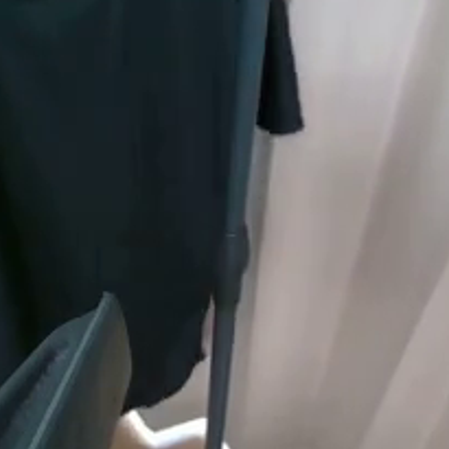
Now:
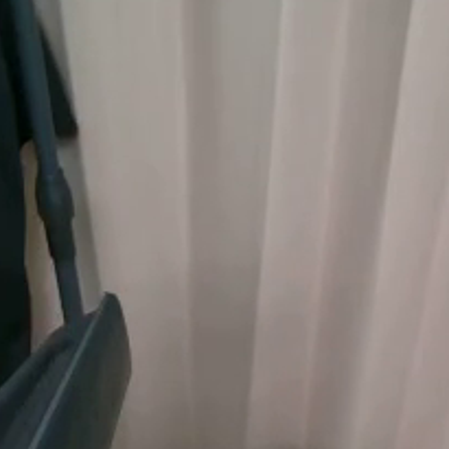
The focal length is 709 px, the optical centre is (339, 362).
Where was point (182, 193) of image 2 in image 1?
[366, 212]
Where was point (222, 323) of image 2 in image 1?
[369, 340]
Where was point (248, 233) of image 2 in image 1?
[423, 268]
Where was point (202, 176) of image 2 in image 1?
[392, 201]
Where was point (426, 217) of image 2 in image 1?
out of view
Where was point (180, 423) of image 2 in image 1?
[300, 413]
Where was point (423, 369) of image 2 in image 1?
out of view
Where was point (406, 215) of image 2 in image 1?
out of view
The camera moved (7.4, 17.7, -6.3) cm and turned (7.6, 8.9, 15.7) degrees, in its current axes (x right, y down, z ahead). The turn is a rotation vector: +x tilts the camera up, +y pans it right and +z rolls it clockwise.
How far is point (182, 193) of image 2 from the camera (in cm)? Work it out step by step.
Same point in image 1: (366, 212)
Lens distortion: small
With the camera's turn undone = (366, 212) rotated by (-7.6, -8.9, -15.7) degrees = (229, 319)
Parallax in y = 319 - 193 = 126 px
Pixels from centre = 319 - 362 = -43 px
Depth = (focal length · move down - pixels from centre · move ahead) / parallax = (709 · 17.7 - (-43) · (-6.3)) / 126 = (12549.3 - 270.9) / 126 = 12278.4 / 126 = 97.4 cm
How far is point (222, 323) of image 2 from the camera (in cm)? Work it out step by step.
Same point in image 1: (369, 340)
Lens distortion: small
With the camera's turn undone = (369, 340) rotated by (-7.6, -8.9, -15.7) degrees = (265, 441)
Parallax in y = 441 - 323 = 118 px
Pixels from centre = 441 - 362 = 79 px
Depth = (focal length · move down - pixels from centre · move ahead) / parallax = (709 · 17.7 - 79 · (-6.3)) / 118 = (12549.3 - (-497.7)) / 118 = 13047 / 118 = 110.6 cm
